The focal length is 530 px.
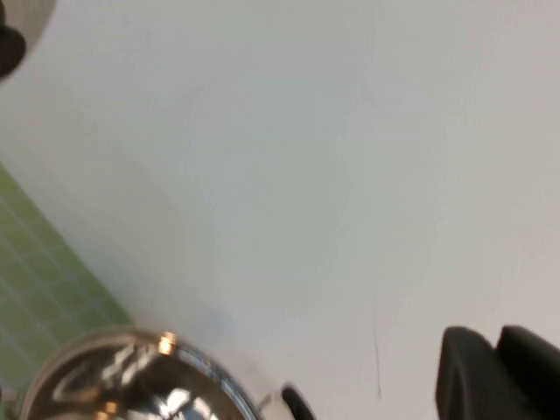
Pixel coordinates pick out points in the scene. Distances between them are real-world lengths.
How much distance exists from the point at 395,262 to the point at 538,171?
0.490 feet

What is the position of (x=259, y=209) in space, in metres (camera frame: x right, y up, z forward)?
(-0.021, 0.013, 0.579)

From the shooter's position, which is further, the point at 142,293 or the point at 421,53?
the point at 142,293

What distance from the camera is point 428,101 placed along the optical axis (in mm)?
477

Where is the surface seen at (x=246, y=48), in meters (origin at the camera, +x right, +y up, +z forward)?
(-0.033, 0.179, 0.551)

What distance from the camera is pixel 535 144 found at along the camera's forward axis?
445mm

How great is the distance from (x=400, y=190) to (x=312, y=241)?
0.354 ft

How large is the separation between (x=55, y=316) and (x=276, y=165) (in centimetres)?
30.9

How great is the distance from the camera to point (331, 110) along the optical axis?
52.0 centimetres

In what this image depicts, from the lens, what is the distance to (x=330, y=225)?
1.781ft

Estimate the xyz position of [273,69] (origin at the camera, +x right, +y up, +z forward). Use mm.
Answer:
(-5, 155, 541)

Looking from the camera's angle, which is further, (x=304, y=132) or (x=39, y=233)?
(x=39, y=233)

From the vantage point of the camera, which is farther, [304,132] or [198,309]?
[198,309]

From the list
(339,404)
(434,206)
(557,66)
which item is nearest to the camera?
(557,66)

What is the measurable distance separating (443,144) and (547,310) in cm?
17.0

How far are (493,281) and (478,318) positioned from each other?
3.8 centimetres

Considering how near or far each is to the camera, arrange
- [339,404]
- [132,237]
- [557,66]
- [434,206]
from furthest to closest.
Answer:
[132,237]
[339,404]
[434,206]
[557,66]

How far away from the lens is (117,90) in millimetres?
641

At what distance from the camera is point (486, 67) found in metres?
0.45

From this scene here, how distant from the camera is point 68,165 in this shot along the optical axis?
0.70 meters

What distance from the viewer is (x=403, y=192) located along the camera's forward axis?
502 mm

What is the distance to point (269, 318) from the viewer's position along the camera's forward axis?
0.60 meters

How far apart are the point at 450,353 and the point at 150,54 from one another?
0.58 meters
